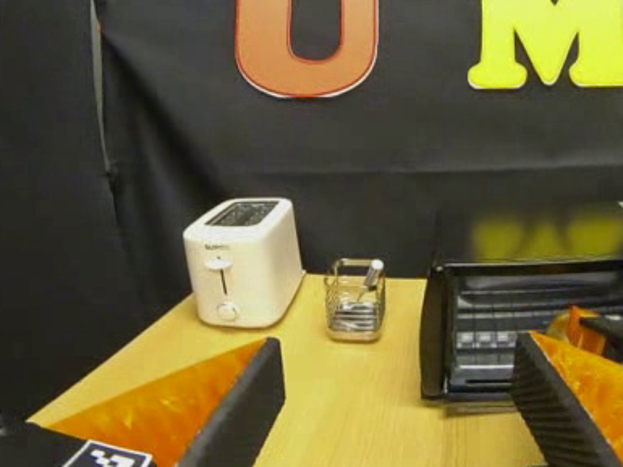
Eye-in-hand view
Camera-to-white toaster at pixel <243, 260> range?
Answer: 64.4cm
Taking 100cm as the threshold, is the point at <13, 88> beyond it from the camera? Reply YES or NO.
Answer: NO
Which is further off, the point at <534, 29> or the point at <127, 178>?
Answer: The point at <127, 178>
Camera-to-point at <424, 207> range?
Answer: 89.3cm
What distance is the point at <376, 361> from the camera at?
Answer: 59.4cm
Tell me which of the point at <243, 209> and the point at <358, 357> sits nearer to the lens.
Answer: The point at <358, 357>
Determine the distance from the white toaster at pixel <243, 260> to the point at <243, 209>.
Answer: 12.4cm
